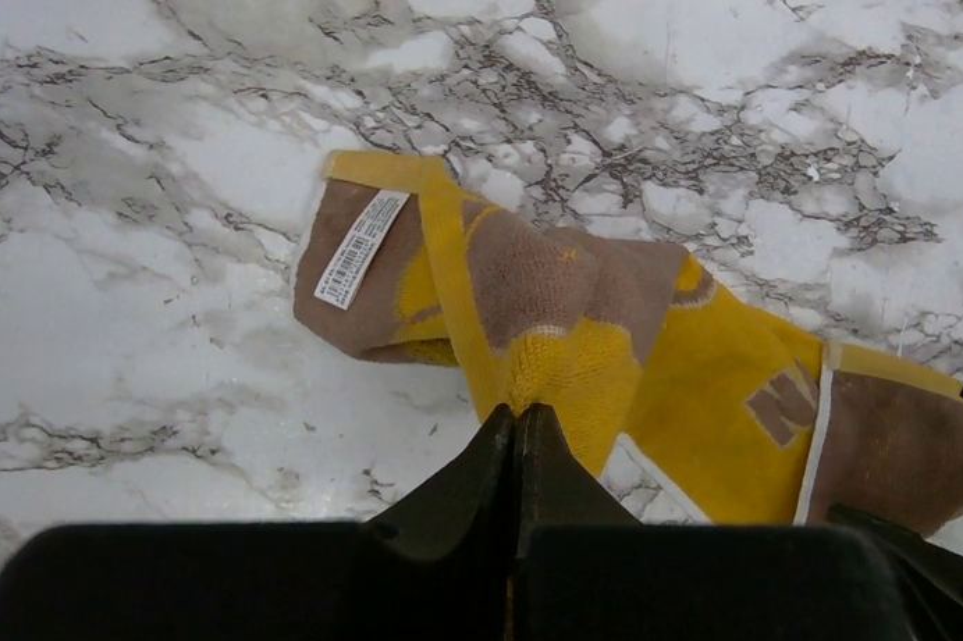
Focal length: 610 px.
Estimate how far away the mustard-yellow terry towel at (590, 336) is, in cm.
29.8
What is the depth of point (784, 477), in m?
0.305
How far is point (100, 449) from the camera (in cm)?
25.3
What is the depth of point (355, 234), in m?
0.253
